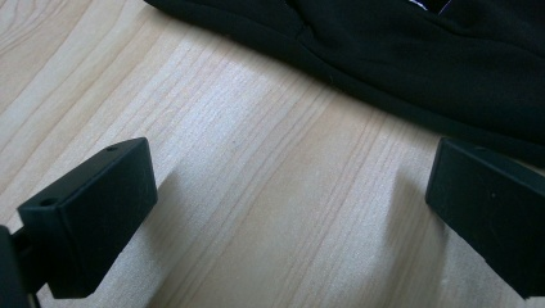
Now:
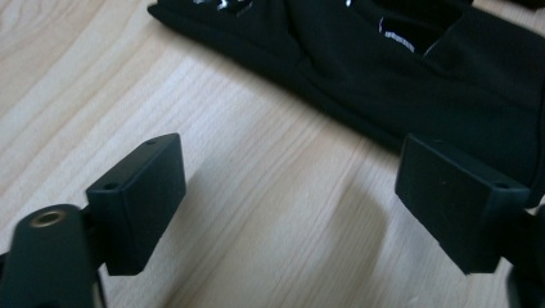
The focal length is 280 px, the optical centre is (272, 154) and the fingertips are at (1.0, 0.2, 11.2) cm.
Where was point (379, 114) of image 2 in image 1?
[392, 81]
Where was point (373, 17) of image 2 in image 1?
out of view
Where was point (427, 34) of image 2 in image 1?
out of view
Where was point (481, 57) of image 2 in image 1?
[505, 10]
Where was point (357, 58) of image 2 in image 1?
[365, 23]
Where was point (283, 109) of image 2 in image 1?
[287, 85]
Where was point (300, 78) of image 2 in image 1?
[303, 51]
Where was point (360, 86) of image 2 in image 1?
[369, 53]
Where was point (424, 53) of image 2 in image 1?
[439, 12]
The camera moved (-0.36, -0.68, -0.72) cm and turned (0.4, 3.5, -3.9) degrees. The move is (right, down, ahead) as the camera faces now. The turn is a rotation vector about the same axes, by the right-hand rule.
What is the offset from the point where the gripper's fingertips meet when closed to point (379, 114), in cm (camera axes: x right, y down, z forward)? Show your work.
In image 1: (392, 81)
Lens distortion: small
With the camera's turn undone = (392, 81) rotated by (-0.4, -3.5, 3.9) degrees = (377, 92)
Parallax in y = 92 - 114 = -22 px
Pixels from centre = 92 - 154 = -62 px
Depth = (focal length × move down - pixels from centre × move ahead) / parallax = (280 × (-0.68) - (-62) × (-0.72)) / (-22) = (-190.4 - 44.64) / (-22) = -235.04 / (-22) = 10.7 cm
Right of the camera = (x - centre x) × depth / focal length = (379 - 272) × 10.7 / 280 = 4.1 cm
Down from the camera = (y - centre y) × depth / focal length = (114 - 154) × 10.7 / 280 = -1.5 cm
Offset = (right, down, depth) - fingertips = (4.1, -1.5, 10.7) - (1.0, 0.2, 11.2) = (3.1, -1.7, -0.5) cm
Between the fingers? maybe
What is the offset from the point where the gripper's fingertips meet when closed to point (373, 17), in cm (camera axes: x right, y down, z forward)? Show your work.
In image 1: out of view, so can't triangulate
Estimated depth ≈ 12.4 cm
Right of the camera = (x - centre x) × depth / focal length = (373 - 272) × 12.4 / 280 = 4.5 cm
Down from the camera = (y - centre y) × depth / focal length = (17 - 154) × 12.4 / 280 = -6.1 cm
Offset = (right, down, depth) - fingertips = (4.5, -6.1, 12.4) - (1.0, 0.2, 11.2) = (3.5, -6.3, 1.2) cm
Between the fingers? no
